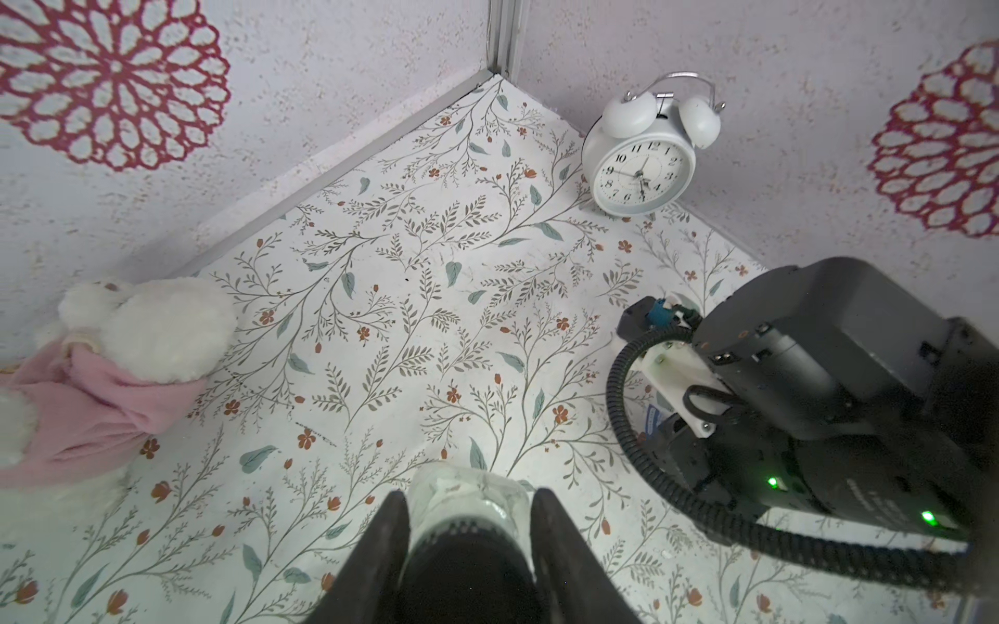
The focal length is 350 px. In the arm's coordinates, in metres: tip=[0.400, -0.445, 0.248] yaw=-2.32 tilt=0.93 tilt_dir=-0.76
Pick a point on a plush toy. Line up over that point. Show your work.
Plush toy: pixel (112, 380)
Where the gripper would land: (473, 495)
Error right in the image ≈ -0.256 m
Error up in the image ≈ 0.071 m
Image right, in the arm's axes = (cos(yaw), sin(yaw)) = (cos(-2.32), sin(-2.32)) = (-0.681, -0.732)
Image up, in the arm's axes = (-sin(yaw), cos(yaw)) = (0.732, -0.681)
Move = error right · image right + error up · image up = -0.256 · (-0.681, -0.732) + 0.071 · (0.732, -0.681) = (0.226, 0.139) m
Goal = tip + move = (0.400, -0.445) + (0.226, 0.139) = (0.626, -0.306) m
Length of the move = √(0.226² + 0.139²) = 0.265 m
Already lined up (within 0.02 m)? 0.265 ≥ 0.02, so no
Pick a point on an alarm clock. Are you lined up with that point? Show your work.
Alarm clock: pixel (640, 159)
Where the gripper would land: (473, 495)
Error right in the image ≈ 0.175 m
Error up in the image ≈ 0.292 m
Image right, in the arm's axes = (cos(yaw), sin(yaw)) = (cos(-2.32), sin(-2.32)) = (-0.681, -0.732)
Image up, in the arm's axes = (-sin(yaw), cos(yaw)) = (0.732, -0.681)
Move = error right · image right + error up · image up = 0.175 · (-0.681, -0.732) + 0.292 · (0.732, -0.681) = (0.095, -0.327) m
Goal = tip + move = (0.400, -0.445) + (0.095, -0.327) = (0.495, -0.772) m
Length of the move = √(0.095² + (-0.327)²) = 0.341 m
Lined up (within 0.02 m)? 0.341 ≥ 0.02, so no
